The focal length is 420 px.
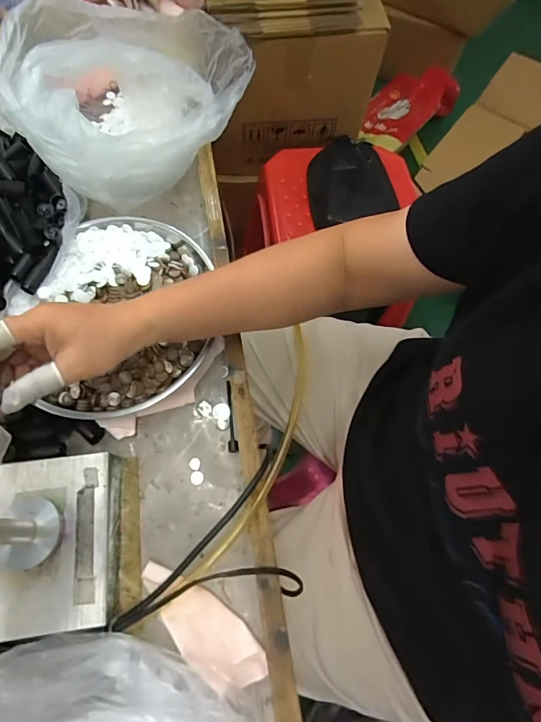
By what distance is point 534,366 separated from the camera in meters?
0.246

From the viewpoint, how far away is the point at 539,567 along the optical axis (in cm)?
25.5

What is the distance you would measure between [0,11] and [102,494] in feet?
2.357

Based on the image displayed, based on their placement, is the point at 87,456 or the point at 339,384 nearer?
the point at 87,456

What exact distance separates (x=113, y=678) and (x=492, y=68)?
2.386 meters

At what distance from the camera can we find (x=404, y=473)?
34.6 centimetres

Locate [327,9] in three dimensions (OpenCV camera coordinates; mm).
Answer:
(92, -569, 620)

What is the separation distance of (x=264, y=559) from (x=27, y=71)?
0.540 meters

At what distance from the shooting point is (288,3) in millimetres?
607

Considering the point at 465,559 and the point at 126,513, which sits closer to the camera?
the point at 465,559

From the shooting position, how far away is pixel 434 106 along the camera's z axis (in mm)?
1370

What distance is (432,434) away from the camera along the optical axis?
1.030 feet

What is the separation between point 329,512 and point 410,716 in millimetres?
181

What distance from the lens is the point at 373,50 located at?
70.2 cm

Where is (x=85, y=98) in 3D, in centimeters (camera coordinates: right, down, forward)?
(-26.7, -37.9, 54.3)

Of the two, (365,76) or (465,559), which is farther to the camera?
(365,76)

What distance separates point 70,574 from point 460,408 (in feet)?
1.011

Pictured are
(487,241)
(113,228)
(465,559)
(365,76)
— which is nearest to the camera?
(487,241)

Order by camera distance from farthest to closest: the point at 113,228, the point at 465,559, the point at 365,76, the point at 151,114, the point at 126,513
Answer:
the point at 365,76
the point at 151,114
the point at 113,228
the point at 126,513
the point at 465,559

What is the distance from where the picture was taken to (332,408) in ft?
1.740

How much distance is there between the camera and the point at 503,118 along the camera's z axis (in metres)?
1.175

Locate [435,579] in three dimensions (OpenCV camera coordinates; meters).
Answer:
(0.114, 0.150, 0.339)

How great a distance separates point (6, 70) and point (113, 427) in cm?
37.8
